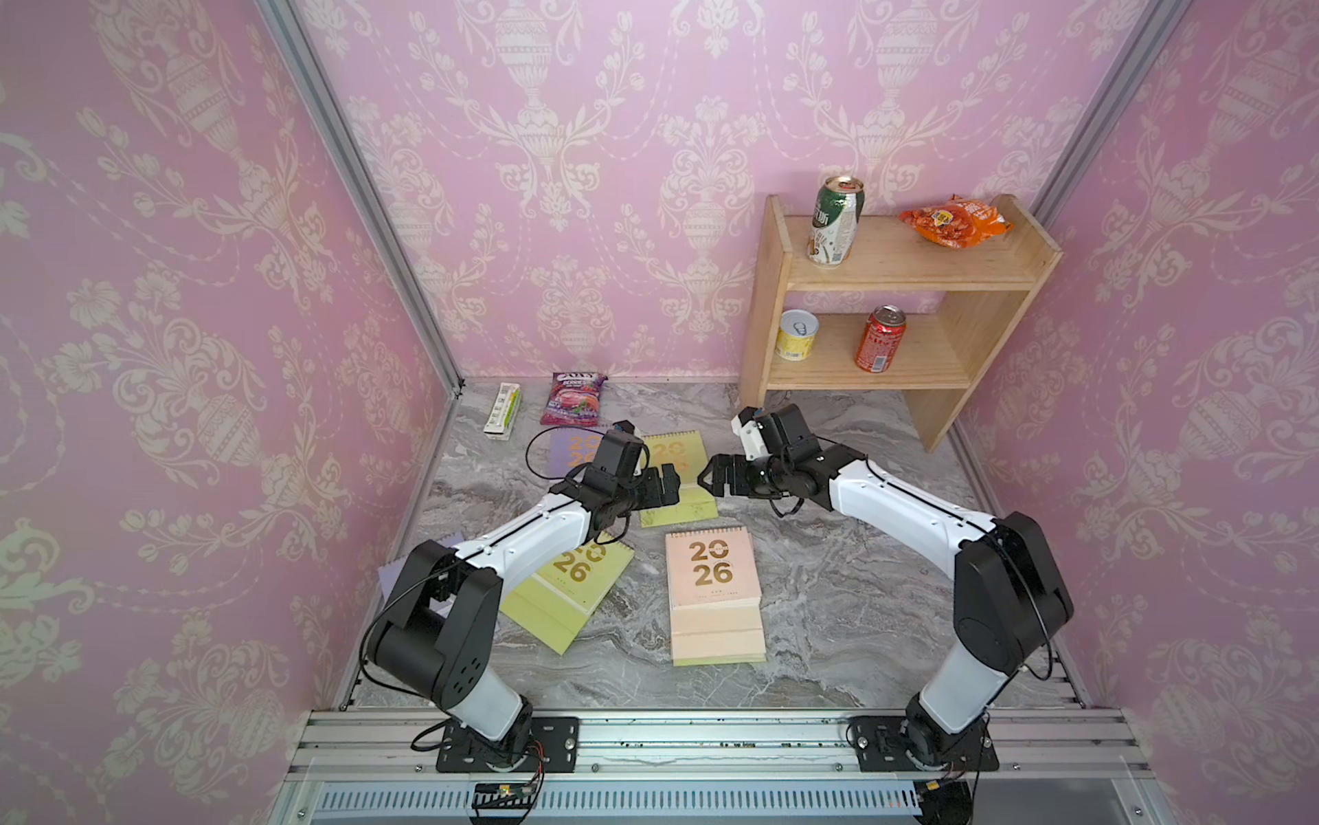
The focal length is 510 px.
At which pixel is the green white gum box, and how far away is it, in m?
(501, 419), 1.095 m
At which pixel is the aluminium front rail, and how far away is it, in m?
(651, 767), 0.742 m
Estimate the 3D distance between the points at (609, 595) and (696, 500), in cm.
24.8
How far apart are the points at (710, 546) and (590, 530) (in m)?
0.323
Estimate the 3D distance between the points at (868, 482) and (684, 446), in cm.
53.8
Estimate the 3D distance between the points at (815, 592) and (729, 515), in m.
0.207
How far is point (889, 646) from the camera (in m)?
0.847
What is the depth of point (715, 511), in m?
1.000
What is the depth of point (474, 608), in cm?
44.9
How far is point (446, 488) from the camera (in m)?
1.041
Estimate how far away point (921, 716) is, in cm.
66.6
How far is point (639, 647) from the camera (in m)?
0.846
